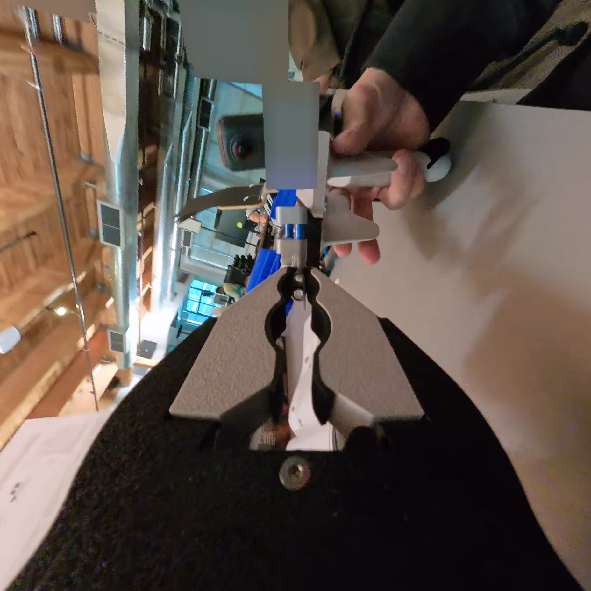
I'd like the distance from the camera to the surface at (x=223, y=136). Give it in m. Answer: 0.228 metres.
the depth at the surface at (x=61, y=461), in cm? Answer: 45.8 centimetres.
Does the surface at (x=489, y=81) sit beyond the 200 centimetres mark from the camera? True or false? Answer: False.
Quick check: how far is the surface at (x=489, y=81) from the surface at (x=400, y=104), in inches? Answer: 54.5 inches.
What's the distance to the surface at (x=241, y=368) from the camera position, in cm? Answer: 7.6 centimetres.
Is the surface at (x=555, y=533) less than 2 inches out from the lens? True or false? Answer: False.
